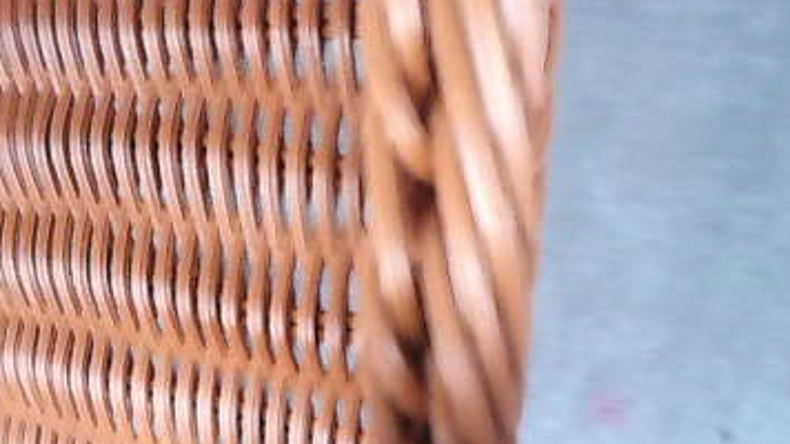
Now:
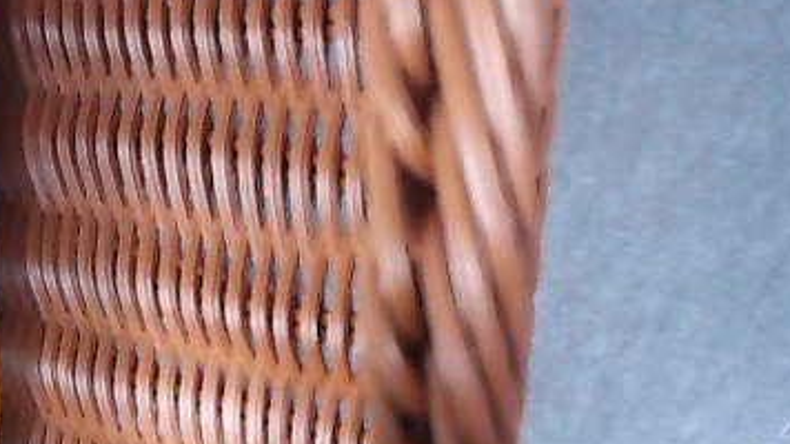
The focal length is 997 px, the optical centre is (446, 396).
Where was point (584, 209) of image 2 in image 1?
hidden
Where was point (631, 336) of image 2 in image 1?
hidden
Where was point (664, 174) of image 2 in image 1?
hidden
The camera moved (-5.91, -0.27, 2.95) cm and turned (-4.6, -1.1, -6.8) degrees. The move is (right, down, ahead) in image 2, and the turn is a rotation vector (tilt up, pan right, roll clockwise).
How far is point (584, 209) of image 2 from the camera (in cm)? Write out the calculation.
Match in image 1: hidden, so can't triangulate
Depth by eye ≈ 30.2 cm
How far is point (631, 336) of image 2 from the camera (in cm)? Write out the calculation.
Match in image 1: hidden, so can't triangulate
Depth by eye ≈ 30.6 cm
